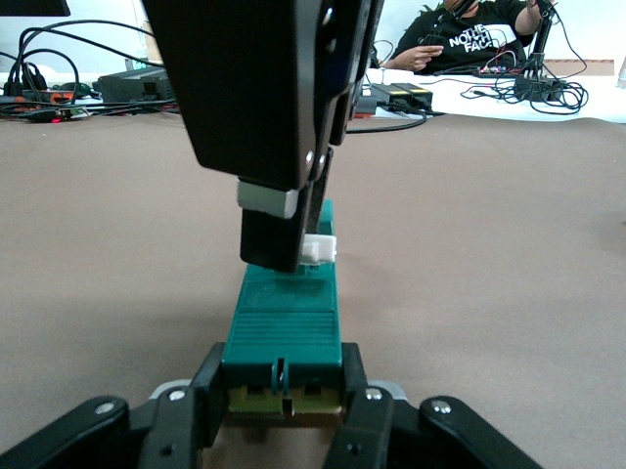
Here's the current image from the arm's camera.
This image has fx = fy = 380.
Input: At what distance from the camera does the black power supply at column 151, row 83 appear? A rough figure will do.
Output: 25 inches
